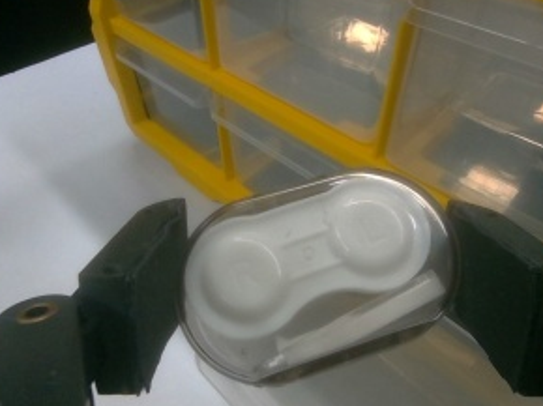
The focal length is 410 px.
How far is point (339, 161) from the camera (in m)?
0.210
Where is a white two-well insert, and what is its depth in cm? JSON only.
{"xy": [319, 272], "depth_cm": 7.3}
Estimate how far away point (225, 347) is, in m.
0.074
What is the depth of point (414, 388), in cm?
23.8
